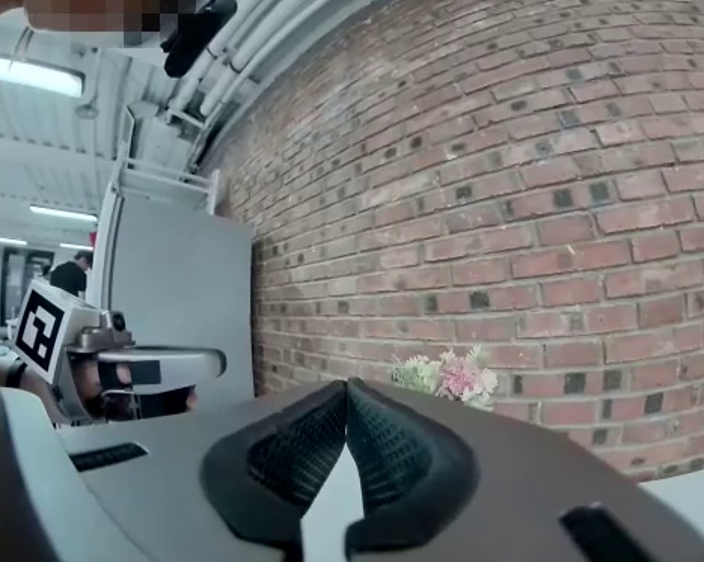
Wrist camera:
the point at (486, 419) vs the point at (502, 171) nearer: point at (486, 419)
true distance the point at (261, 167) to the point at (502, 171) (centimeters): 110.4
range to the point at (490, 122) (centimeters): 44.0
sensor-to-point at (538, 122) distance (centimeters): 37.1
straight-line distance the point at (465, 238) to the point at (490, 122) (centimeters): 30.6
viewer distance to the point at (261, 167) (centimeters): 107.8
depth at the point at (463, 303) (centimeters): 48.1
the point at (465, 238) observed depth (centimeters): 48.4
